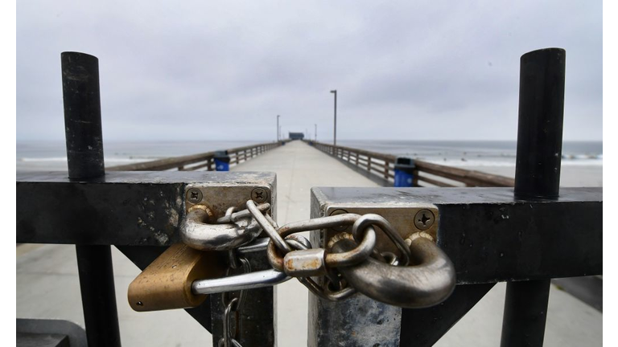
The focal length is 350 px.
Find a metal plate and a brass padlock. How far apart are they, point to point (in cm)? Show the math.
Metal plate: at (393, 217), depth ≈ 19.2 cm
Brass padlock: at (173, 279), depth ≈ 17.3 cm
Gap in the image plane ≈ 11.7 cm
Depth gap = 19.2 - 17.3 = 1.9 cm
Distance = √(gap in the image plane² + depth gap²) = √(11.7² + 1.9²) = 11.9 cm
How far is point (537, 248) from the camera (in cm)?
21.6
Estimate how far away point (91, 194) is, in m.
0.235
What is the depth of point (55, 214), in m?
0.238
